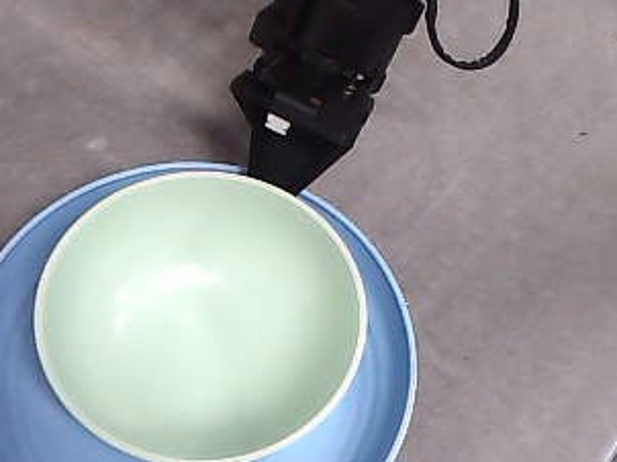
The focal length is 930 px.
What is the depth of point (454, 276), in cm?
47.7
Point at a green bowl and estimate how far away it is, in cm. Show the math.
Location: (201, 307)
Opposite edges: (35, 318), (364, 318)
Span in the image = 364 - 35 = 329 px
True span ≈ 13.7 cm
Depth = focal length · true span / span in the image = 930 · 13.7 / 329 = 38.7 cm
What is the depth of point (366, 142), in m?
0.51
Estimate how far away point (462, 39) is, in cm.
55.3
